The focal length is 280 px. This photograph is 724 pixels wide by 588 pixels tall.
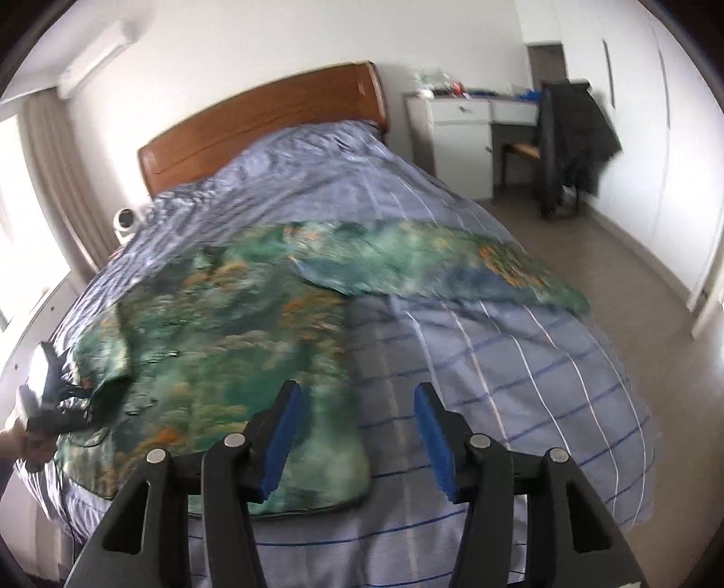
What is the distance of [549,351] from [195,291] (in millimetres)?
586

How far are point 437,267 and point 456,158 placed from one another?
1.474m

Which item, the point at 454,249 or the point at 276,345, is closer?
the point at 276,345

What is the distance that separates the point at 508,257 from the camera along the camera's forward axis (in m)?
0.334

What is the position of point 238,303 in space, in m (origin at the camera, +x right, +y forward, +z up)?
(-0.184, 0.406, 0.013)

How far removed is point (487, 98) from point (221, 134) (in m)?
1.721

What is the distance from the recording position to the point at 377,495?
19.1 centimetres

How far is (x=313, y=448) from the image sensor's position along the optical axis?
199mm

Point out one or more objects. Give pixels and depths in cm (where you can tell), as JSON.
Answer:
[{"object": "wooden headboard", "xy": [263, 122], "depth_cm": 142.1}, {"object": "dark coat", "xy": [574, 135]}, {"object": "white desk", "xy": [462, 130], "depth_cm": 130.2}, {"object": "blue checked cover", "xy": [521, 384], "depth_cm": 22.4}]

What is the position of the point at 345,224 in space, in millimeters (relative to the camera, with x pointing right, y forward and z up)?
(-19, 503, 165)

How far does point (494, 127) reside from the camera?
4.760ft

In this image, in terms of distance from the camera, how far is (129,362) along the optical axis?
0.332m

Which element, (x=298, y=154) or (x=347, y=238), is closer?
(x=347, y=238)

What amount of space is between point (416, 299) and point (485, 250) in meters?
0.122

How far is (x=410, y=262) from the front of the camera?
36.6cm

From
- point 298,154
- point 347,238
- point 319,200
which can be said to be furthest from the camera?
point 298,154

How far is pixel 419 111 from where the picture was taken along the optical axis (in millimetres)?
1357

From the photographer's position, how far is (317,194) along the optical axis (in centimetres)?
80.3
